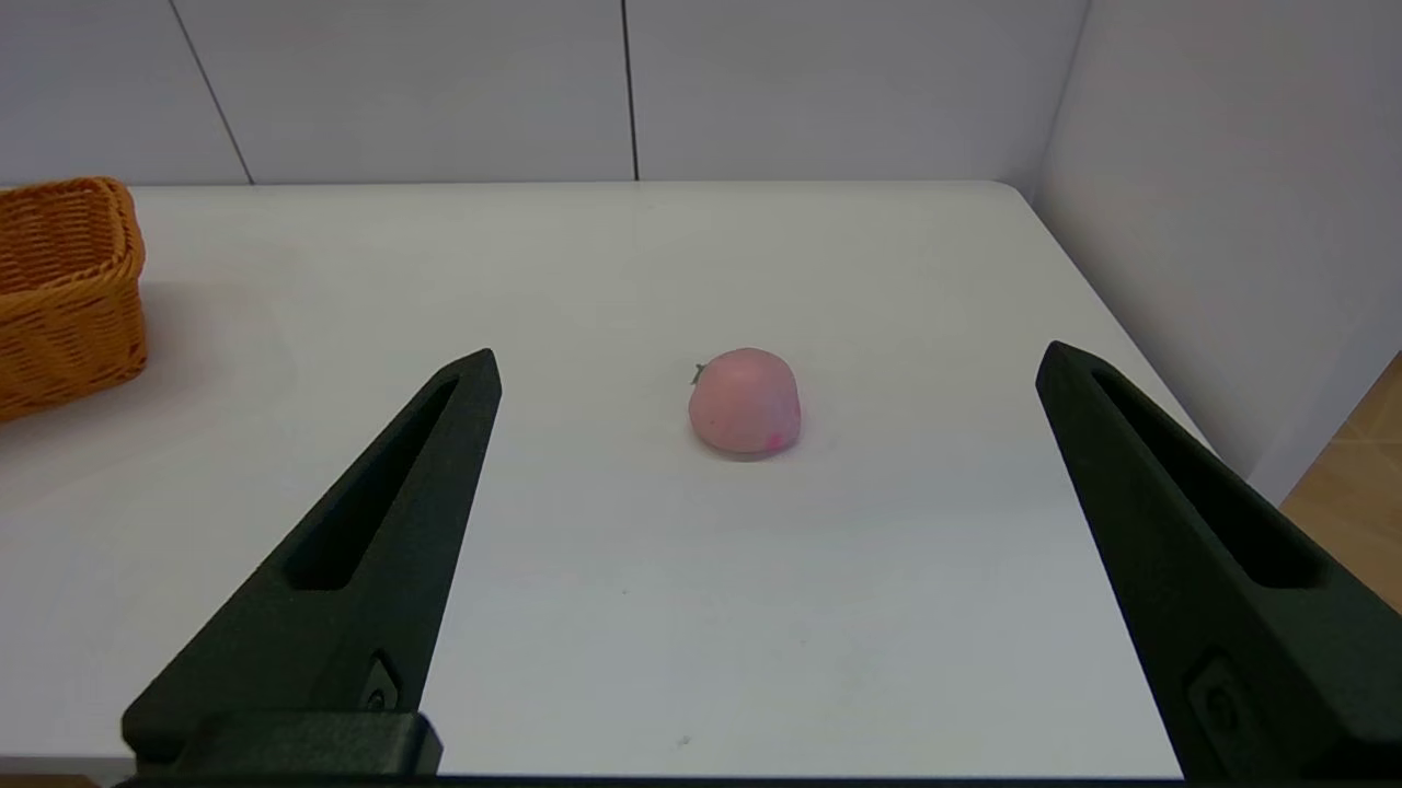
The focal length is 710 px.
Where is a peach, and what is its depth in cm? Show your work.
Pixel: (745, 402)
Edges: (689, 403), (800, 403)
Size in pixels = 800 - 689 = 111 px
Real size ≈ 6.2 cm
Depth = focal length * real size / size in pixels = 710 * 6.2 / 111 = 39.7 cm
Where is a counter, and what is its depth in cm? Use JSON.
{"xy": [657, 613], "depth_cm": 32.8}
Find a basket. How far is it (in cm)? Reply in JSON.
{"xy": [66, 286], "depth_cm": 42.0}
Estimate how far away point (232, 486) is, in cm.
39.8
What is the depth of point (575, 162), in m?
0.72
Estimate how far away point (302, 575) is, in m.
0.08
